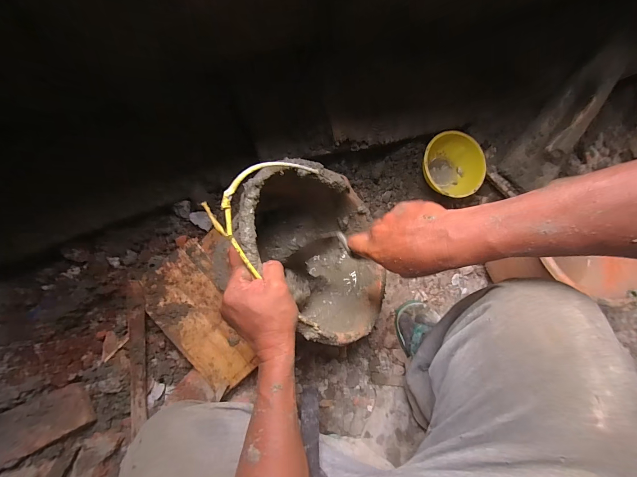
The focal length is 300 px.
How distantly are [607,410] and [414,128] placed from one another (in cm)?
55.1

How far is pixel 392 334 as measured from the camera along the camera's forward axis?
662 mm

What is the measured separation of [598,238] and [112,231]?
67.8 cm

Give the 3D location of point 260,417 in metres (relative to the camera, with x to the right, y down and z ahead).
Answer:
(-0.057, 0.178, 0.302)

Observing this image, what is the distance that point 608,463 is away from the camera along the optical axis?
9.22 inches

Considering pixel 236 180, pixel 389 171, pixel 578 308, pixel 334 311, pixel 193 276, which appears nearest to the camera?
pixel 578 308

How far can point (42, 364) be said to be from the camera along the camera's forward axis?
0.52 metres

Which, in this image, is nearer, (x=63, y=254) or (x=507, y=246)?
(x=507, y=246)

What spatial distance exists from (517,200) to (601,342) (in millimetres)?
131

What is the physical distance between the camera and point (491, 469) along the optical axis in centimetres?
28.6

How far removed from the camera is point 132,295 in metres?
0.55

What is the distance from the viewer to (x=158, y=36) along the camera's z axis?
1.509 ft

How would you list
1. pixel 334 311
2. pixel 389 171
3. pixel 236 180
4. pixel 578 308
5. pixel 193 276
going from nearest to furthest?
pixel 578 308, pixel 236 180, pixel 334 311, pixel 193 276, pixel 389 171

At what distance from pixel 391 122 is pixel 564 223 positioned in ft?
1.50

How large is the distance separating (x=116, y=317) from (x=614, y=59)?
1200mm

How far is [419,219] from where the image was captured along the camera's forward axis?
0.33 meters

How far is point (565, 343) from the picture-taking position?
24.2 cm

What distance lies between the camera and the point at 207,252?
1.890 feet

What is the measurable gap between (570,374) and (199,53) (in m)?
0.62

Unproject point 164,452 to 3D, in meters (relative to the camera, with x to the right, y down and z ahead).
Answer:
(-0.157, 0.217, 0.309)

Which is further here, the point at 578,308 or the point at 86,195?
the point at 86,195

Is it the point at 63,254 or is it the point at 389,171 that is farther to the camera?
the point at 389,171

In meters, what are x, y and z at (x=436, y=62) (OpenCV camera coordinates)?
(0.258, -0.386, 0.666)
